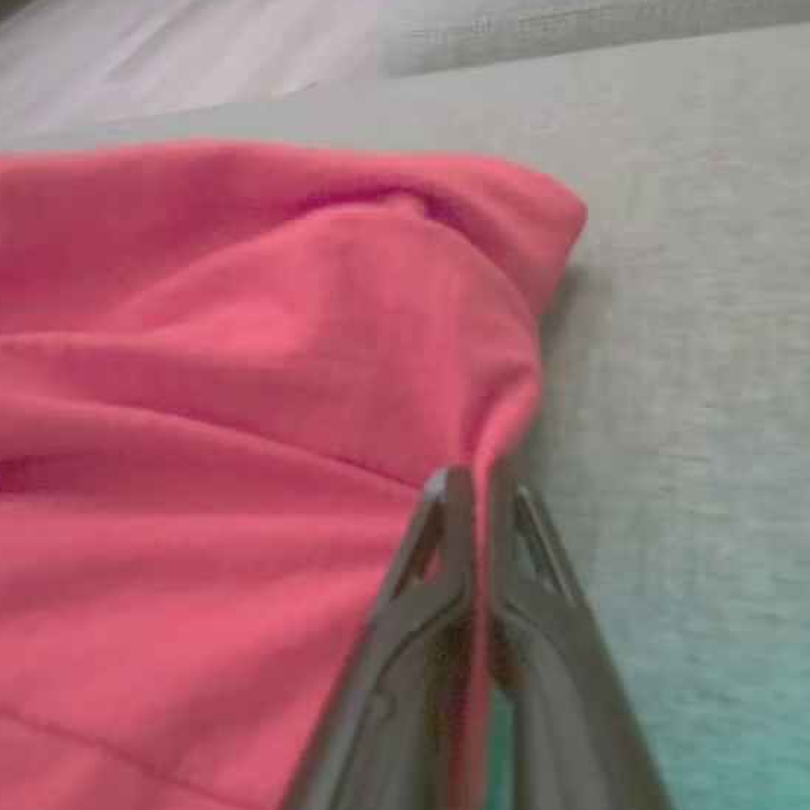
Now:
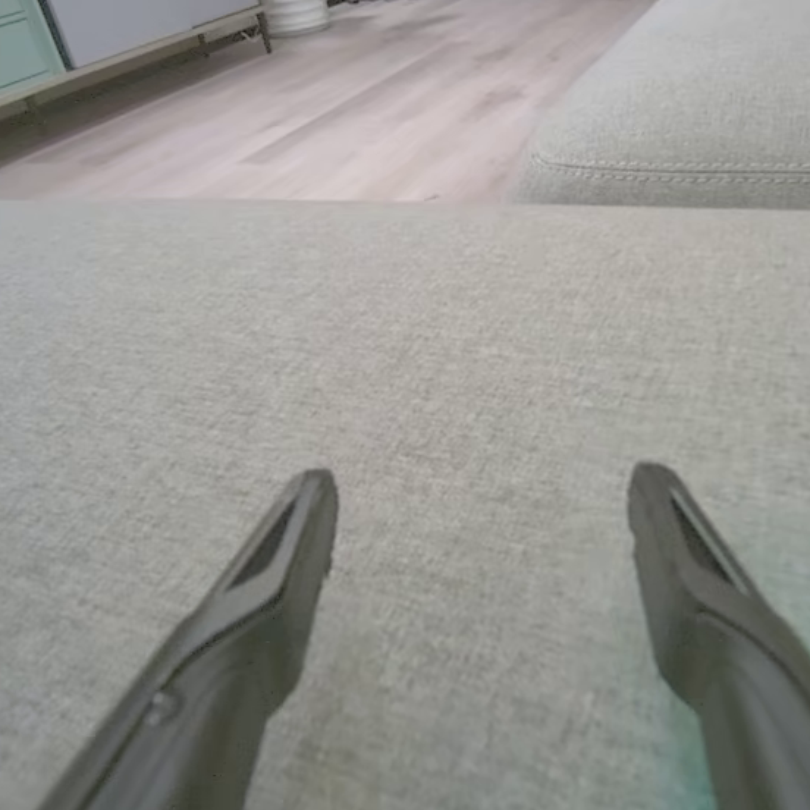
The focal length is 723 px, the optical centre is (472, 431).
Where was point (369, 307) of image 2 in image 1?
hidden
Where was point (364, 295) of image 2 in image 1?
hidden
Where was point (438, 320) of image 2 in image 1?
hidden
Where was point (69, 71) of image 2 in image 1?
out of view
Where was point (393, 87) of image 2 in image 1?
out of view
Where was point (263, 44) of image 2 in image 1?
out of view
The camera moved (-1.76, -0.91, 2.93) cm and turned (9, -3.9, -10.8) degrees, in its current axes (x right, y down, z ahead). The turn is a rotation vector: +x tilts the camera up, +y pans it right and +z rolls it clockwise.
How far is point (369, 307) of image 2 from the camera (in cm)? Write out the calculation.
Match in image 1: hidden, so can't triangulate
Depth ≈ 19.6 cm
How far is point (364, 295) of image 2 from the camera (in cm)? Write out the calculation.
Match in image 1: hidden, so can't triangulate
Depth ≈ 20.4 cm
